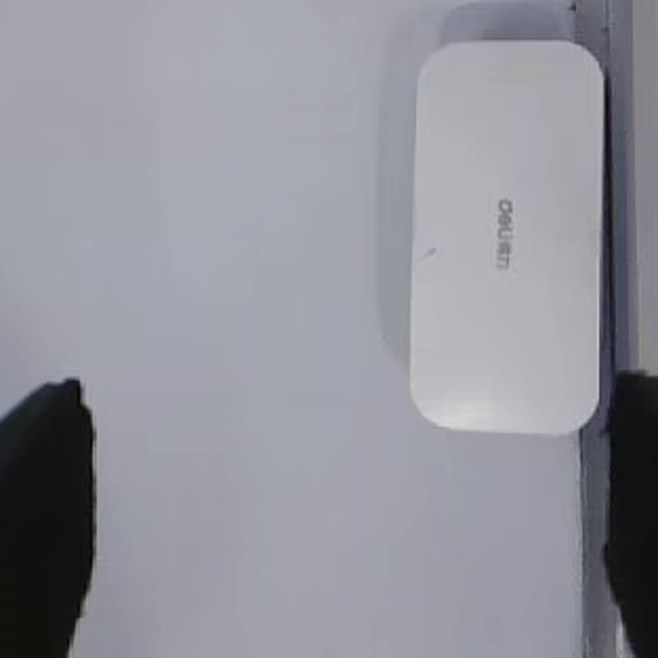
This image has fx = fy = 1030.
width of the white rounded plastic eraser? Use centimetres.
approximately 6 cm
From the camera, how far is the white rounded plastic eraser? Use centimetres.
approximately 34 cm
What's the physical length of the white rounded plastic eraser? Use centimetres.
approximately 13 cm
